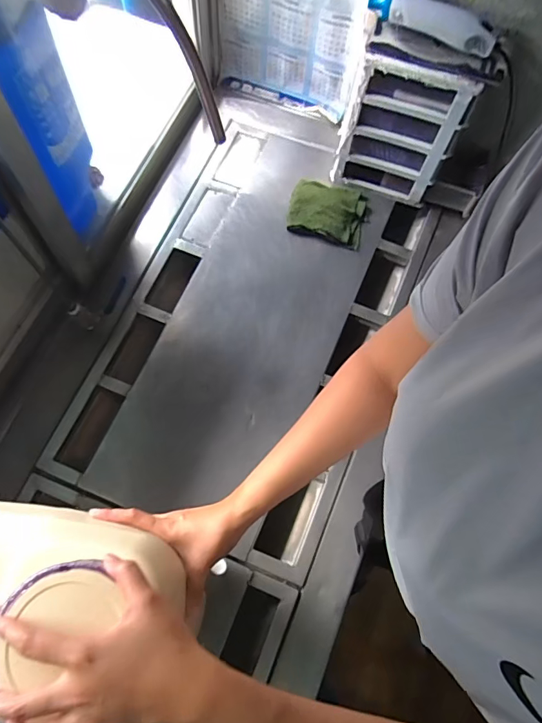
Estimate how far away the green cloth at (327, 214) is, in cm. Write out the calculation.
Opposite edges: (289, 200), (365, 221)
Real span ≈ 17.1 cm
Apparent span = sqrt((365 - 289)^2 + (221 - 200)^2) = 79 px
Focal length ≈ 440 px
Distance = focal length * real span / apparent span = 440 * 17.1 / 79 = 95.2 cm
